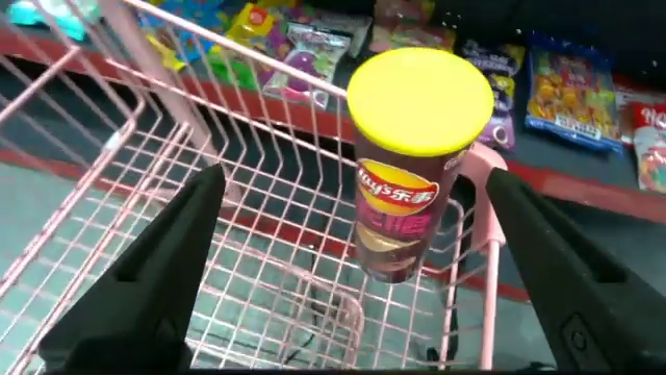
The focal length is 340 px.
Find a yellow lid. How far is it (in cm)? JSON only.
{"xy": [419, 93], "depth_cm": 16.7}
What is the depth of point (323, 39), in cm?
58.2
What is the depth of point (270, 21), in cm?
60.2
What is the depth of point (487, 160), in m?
0.262
